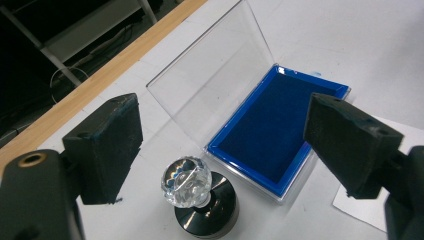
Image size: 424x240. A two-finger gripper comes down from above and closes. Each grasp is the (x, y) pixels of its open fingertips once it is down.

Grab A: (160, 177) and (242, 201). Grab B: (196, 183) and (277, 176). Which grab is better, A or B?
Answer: A

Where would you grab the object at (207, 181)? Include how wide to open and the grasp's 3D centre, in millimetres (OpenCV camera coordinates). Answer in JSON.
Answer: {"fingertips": [[177, 238], [211, 153]], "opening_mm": 66, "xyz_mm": [-12, 53, 162]}

